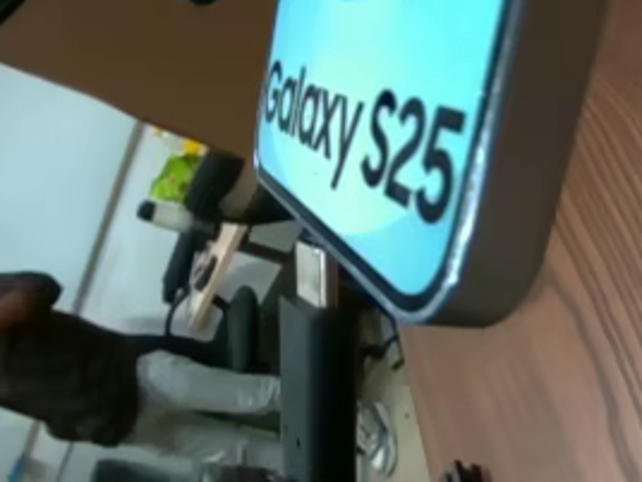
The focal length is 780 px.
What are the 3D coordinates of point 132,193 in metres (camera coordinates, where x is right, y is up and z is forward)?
(-0.624, 0.160, 2.589)

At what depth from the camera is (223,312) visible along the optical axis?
7.939 feet

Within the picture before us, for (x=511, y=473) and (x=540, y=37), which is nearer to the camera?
(x=540, y=37)

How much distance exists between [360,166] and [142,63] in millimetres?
750

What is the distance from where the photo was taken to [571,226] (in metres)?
0.515

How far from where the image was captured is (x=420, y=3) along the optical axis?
6.6 cm

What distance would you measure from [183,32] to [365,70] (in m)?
0.731

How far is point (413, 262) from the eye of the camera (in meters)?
0.062

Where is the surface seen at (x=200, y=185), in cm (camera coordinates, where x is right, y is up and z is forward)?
(-25.8, 11.8, 166.6)

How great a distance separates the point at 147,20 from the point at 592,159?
455 mm

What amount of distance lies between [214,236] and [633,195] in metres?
2.014

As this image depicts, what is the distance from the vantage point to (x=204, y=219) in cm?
171.0

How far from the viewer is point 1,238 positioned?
2.615 metres

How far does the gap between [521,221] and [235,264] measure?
2442mm

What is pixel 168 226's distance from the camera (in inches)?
94.51

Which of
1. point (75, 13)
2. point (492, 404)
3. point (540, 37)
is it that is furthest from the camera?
point (75, 13)

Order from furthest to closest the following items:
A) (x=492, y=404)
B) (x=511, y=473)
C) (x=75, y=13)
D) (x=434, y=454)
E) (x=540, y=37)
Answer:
(x=75, y=13) → (x=434, y=454) → (x=492, y=404) → (x=511, y=473) → (x=540, y=37)

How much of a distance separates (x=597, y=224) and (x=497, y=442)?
6.31 inches

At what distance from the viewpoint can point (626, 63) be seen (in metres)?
0.511

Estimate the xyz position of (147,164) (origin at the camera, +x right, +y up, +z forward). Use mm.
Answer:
(-564, 250, 2534)

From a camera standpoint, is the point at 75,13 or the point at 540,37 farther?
the point at 75,13

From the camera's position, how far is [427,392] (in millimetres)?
638

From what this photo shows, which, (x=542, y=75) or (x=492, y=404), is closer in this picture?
(x=542, y=75)
